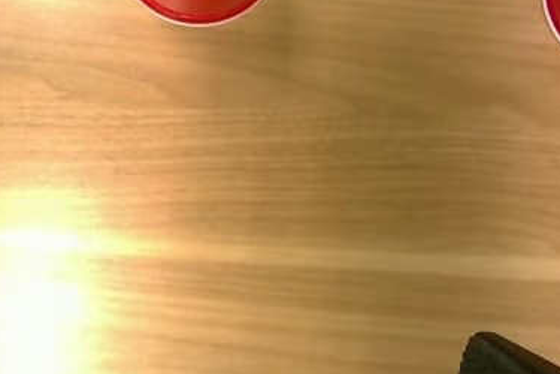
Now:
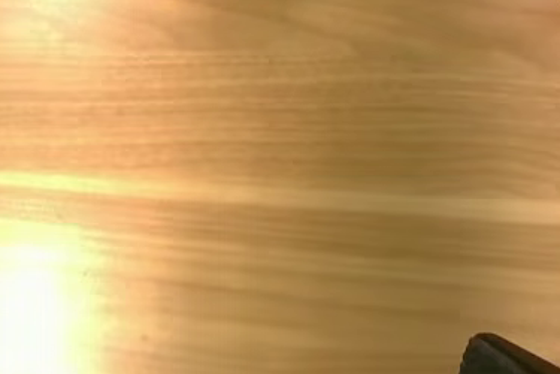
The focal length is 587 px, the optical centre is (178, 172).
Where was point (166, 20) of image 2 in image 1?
[163, 77]
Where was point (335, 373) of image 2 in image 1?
out of view
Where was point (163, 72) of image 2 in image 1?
[160, 131]
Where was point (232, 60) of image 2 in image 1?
[229, 118]
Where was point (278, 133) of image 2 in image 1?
[275, 192]
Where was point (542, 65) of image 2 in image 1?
[543, 120]
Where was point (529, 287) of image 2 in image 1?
[519, 342]
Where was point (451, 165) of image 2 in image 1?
[447, 222]
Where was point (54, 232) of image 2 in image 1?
[55, 291]
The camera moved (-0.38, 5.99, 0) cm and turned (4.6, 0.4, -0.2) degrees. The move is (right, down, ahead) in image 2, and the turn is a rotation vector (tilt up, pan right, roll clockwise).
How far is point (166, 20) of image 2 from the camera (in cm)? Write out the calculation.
In image 1: (163, 77)
Lens distortion: small
Corrected for the turn = (163, 77) rotated by (-4.6, -0.4, 0.2) degrees = (159, 125)
Parallax in y = 125 − 20 = 105 px
Pixels from centre = 125 − 172 = -47 px
Depth = (focal length × move down − pixels from centre × move ahead) / parallax = (587 × 5.99 − (-47) × 0) / 105 = (3516.13 − 0) / 105 = 3516.13 / 105 = 33.5 cm
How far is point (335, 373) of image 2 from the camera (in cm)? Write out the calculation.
In image 1: out of view, so can't triangulate
Depth ≈ 31.9 cm
